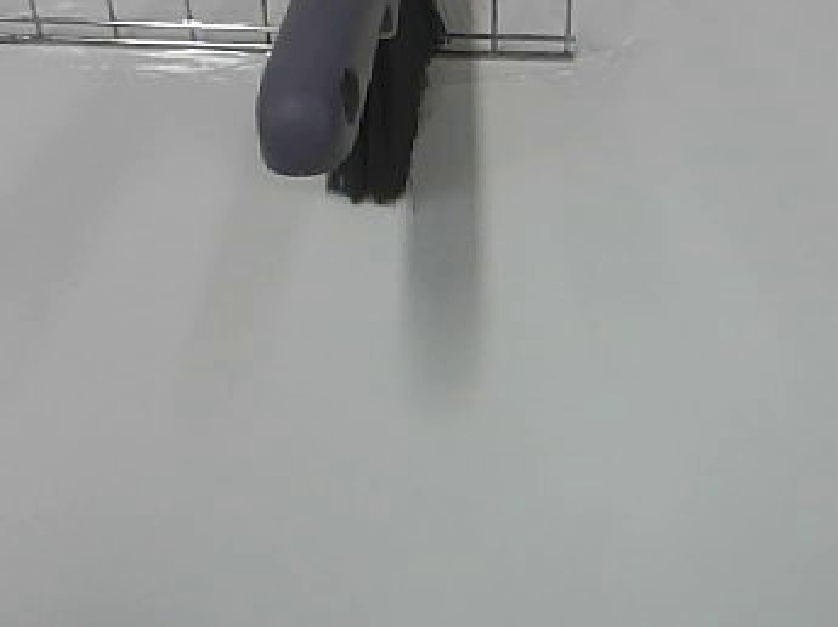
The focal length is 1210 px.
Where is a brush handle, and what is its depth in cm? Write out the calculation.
Pixel: (343, 6)
Edges: (292, 5), (379, 36)
Span in the image = sqrt((379 - 292)^2 + (36 - 5)^2) = 92 px
Physical span: about 2.9 cm
Depth = focal length * physical span / span in the image = 1210 * 2.9 / 92 = 38.1 cm
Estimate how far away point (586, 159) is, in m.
0.546
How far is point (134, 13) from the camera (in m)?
0.605
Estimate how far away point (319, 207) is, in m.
0.517
